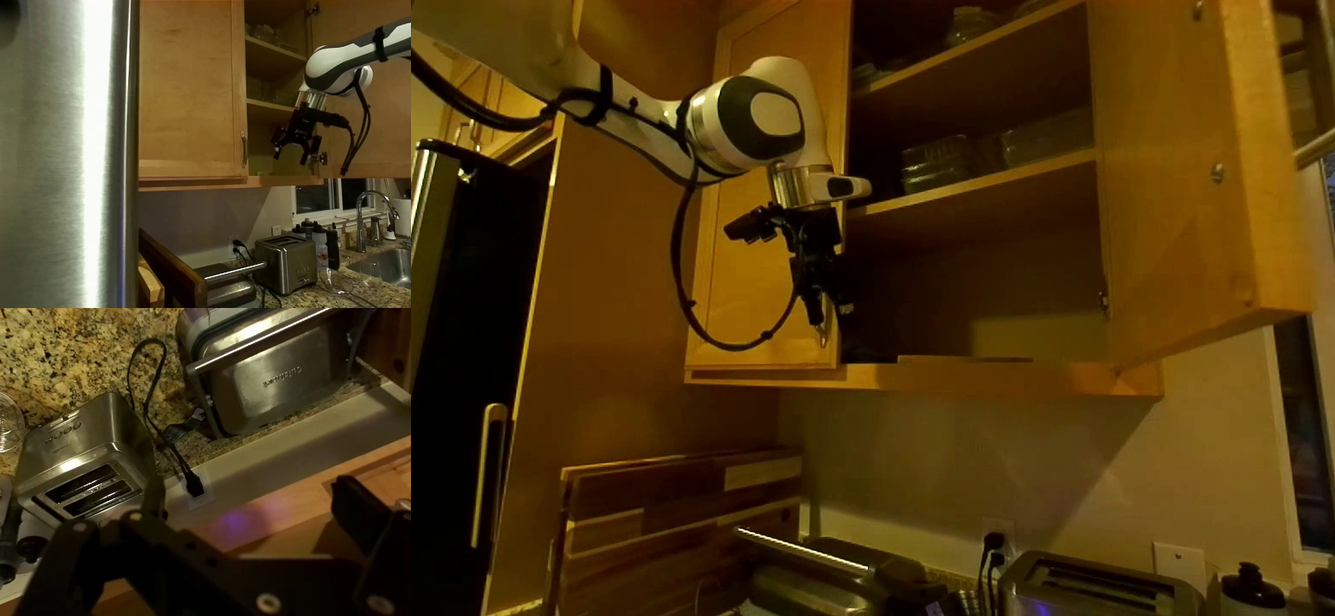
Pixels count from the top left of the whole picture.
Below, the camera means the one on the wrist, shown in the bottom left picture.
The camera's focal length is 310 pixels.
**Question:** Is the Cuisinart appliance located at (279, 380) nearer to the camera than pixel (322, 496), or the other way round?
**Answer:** pixel (322, 496)

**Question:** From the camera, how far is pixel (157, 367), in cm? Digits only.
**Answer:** 69

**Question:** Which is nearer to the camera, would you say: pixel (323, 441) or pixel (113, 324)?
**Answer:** pixel (113, 324)

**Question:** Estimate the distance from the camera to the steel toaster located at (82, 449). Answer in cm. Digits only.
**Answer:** 58

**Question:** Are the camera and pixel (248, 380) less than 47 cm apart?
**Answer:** No

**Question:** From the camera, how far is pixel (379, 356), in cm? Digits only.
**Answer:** 68

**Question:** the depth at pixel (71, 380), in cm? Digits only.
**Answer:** 66

